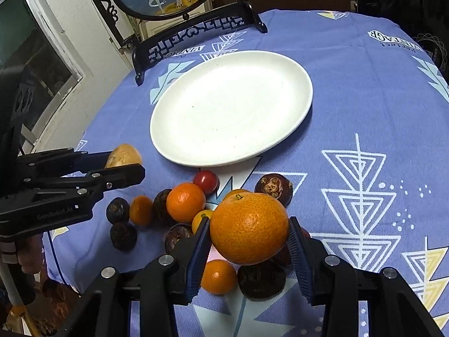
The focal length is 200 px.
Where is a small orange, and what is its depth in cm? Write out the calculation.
Location: (186, 199)
Edges: (172, 189), (197, 213)
Size in pixels = √((197 − 172)² + (213 − 189)²) = 35 px
Actual size ≈ 3.6 cm
Depth = focal length × actual size / size in pixels = 200 × 3.6 / 35 = 20.6 cm
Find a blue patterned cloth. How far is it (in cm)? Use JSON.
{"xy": [383, 167], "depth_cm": 20.8}
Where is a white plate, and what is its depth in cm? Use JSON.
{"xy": [236, 104], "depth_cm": 30.6}
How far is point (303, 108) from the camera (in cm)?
24.3
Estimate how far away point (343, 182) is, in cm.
21.3
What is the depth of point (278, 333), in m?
0.145
